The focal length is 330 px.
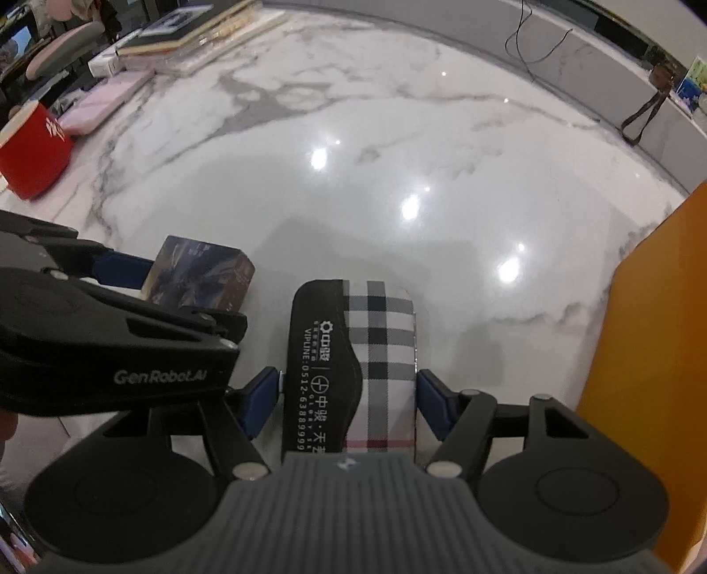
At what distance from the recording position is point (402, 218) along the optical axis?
20.8 centimetres

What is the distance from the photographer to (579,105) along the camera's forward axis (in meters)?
0.970

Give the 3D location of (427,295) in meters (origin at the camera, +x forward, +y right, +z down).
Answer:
(0.186, 0.046, -0.001)

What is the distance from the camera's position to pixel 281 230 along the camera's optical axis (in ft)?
0.671

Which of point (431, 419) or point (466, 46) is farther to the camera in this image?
point (466, 46)

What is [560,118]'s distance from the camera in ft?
0.898

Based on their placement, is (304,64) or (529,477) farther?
(304,64)

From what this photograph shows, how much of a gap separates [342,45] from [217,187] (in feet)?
0.879

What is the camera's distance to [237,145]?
241mm

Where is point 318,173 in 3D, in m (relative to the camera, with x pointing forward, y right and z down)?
(0.225, -0.021, -0.088)

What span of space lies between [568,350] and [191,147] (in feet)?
1.069

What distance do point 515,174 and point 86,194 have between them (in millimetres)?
381

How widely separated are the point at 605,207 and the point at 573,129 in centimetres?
11.7

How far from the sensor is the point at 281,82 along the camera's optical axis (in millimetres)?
283

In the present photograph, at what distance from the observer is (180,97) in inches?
11.17

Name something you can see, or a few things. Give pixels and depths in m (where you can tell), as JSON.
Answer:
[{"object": "orange panel", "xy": [653, 353]}, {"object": "red cup", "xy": [37, 152]}, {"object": "glasses case", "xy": [353, 353]}, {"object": "pink flat box", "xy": [105, 100], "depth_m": 0.278}]

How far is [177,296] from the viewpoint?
15.4 centimetres
